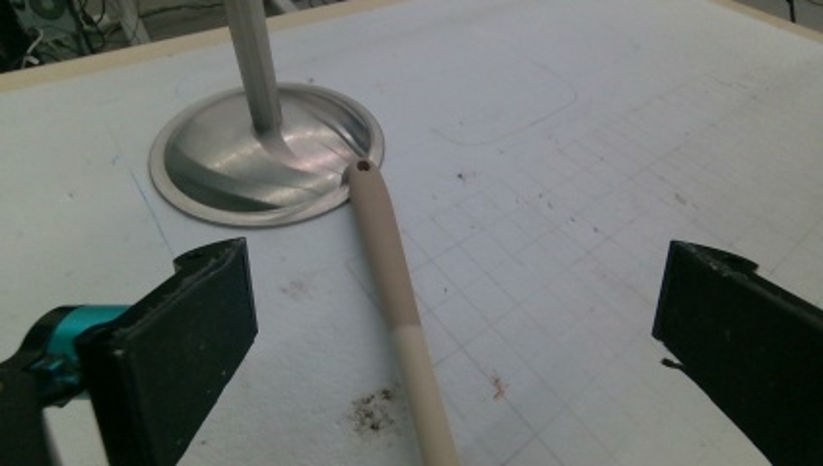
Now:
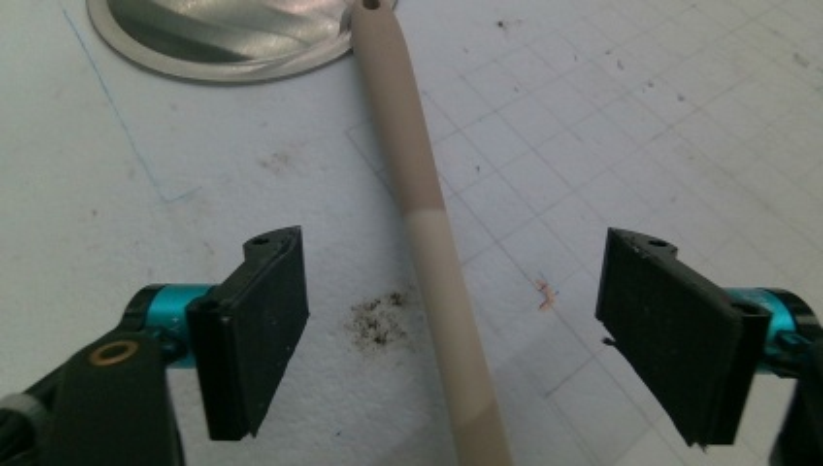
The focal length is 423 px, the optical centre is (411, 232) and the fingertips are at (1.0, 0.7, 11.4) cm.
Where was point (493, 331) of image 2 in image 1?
[459, 416]
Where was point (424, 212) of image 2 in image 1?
[405, 327]
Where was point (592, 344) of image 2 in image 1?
[536, 425]
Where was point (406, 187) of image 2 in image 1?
[392, 307]
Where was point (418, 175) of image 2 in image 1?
[401, 299]
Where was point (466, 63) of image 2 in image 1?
[435, 207]
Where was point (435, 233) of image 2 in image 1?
[414, 343]
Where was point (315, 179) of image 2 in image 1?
[323, 301]
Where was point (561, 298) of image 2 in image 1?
[510, 389]
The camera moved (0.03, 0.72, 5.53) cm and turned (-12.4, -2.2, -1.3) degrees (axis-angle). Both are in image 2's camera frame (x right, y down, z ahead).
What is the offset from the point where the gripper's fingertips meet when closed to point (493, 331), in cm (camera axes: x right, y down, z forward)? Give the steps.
Same point in image 1: (459, 416)
Lens distortion: small
Corrected for the turn = (459, 416) rotated by (12.4, 2.2, 1.3) degrees = (469, 317)
Parallax in x = 469 - 493 = -24 px
Pixels from centre = 469 - 411 = 58 px
Depth = (focal length * move right - pixels from centre * move ahead) / parallax = (423 * 0.03 - 58 * 5.53) / (-24) = (12.69 - 320.74) / (-24) = -308.05 / (-24) = 12.8 cm
Right of the camera = (x - centre x) * depth / focal length = (493 - 411) * 12.8 / 423 = 2.5 cm
Down from the camera = (y - centre y) * depth / focal length = (331 - 232) * 12.8 / 423 = 3.0 cm
Offset = (right, down, depth) - fingertips = (2.5, 3.0, 12.8) - (1.0, 0.7, 11.4) = (1.5, 2.3, 1.4) cm
Is that point where the fingertips would close? no
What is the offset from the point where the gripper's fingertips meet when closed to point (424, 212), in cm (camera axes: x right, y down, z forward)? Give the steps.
Same point in image 1: (405, 327)
Lens distortion: small
Corrected for the turn = (405, 327) rotated by (12.4, 2.2, 1.3) degrees = (420, 234)
Parallax in y = 234 - 212 = 22 px
Pixels from centre = 234 - 232 = 2 px
Depth = (focal length * move down - pixels from centre * move ahead) / parallax = (423 * 0.72 - 2 * 5.53) / 22 = (304.56 - 11.06) / 22 = 293.5 / 22 = 13.3 cm
Right of the camera = (x - centre x) * depth / focal length = (424 - 411) * 13.3 / 423 = 0.4 cm
Down from the camera = (y - centre y) * depth / focal length = (212 - 232) * 13.3 / 423 = -0.6 cm
Offset = (right, down, depth) - fingertips = (0.4, -0.6, 13.3) - (1.0, 0.7, 11.4) = (-0.6, -1.3, 1.9) cm
Is that point where the fingertips would close? no
